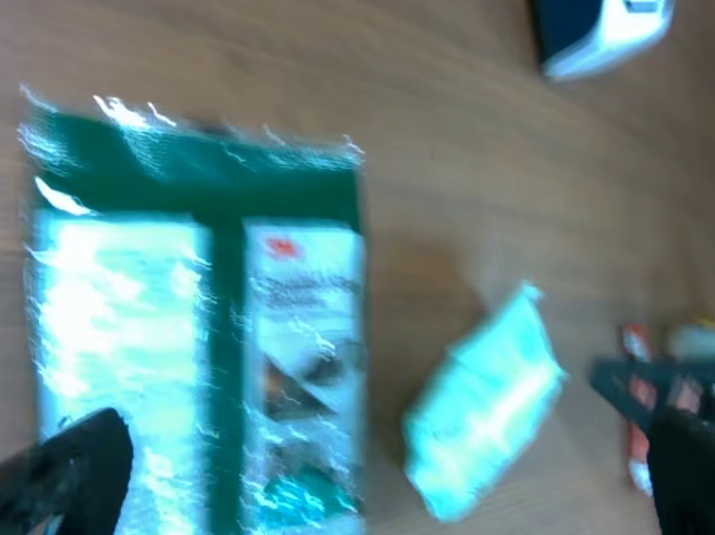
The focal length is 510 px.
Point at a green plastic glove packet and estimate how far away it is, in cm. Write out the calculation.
Position in the image: (196, 273)
Opposite edges: (29, 319), (361, 314)
Size in pixels = √((361 - 29)² + (319 - 314)²) = 332 px
Actual size ≈ 13.2 cm
Depth = focal length × actual size / size in pixels = 510 × 13.2 / 332 = 20.3 cm
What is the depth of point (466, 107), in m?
0.314
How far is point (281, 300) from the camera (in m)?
0.217
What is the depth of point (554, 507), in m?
0.366
